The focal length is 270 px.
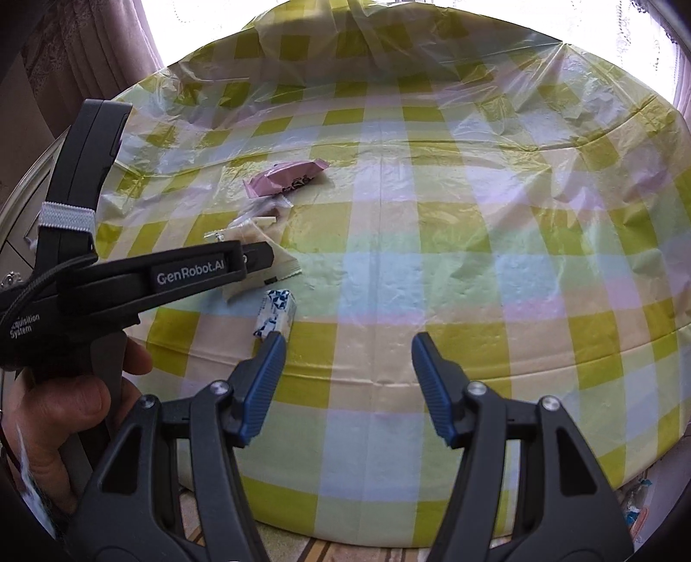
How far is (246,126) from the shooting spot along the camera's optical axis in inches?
14.85

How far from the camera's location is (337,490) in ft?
0.368

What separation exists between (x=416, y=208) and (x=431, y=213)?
14 mm

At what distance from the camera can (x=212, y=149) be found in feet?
1.147

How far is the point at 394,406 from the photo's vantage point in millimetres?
137

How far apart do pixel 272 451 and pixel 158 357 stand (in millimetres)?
125

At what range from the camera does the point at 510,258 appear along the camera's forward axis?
0.177 metres

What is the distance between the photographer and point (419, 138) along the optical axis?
27.9 centimetres

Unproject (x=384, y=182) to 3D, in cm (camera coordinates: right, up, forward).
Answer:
(3.2, 8.2, 24.0)

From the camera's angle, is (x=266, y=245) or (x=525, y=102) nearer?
(x=266, y=245)

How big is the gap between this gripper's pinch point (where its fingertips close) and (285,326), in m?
0.055

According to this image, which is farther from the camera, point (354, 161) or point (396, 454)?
point (354, 161)

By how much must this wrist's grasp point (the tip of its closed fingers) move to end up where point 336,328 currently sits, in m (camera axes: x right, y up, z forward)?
(-0.010, -0.001, 0.039)

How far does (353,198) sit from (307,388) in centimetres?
16.2

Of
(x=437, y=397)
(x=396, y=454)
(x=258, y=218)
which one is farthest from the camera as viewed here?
(x=258, y=218)

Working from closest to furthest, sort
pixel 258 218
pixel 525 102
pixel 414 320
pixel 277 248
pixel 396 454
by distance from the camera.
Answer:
1. pixel 396 454
2. pixel 414 320
3. pixel 277 248
4. pixel 258 218
5. pixel 525 102

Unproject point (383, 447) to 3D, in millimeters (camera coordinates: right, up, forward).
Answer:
(19, -100, 124)

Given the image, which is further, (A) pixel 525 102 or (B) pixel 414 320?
(A) pixel 525 102

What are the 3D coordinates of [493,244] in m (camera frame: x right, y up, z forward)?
(0.113, 0.019, 0.186)

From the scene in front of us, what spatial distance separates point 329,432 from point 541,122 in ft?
1.358

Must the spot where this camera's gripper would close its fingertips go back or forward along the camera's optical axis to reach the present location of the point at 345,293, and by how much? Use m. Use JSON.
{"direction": "forward", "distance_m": 0.052}

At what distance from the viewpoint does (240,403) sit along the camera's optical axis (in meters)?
0.069

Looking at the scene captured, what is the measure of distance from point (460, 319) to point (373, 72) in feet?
1.475

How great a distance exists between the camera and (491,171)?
0.765ft

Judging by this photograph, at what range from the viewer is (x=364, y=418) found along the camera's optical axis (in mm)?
135

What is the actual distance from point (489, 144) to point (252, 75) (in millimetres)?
429

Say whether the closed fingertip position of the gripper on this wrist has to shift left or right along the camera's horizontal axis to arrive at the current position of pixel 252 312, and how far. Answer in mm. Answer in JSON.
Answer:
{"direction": "left", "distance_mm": 72}
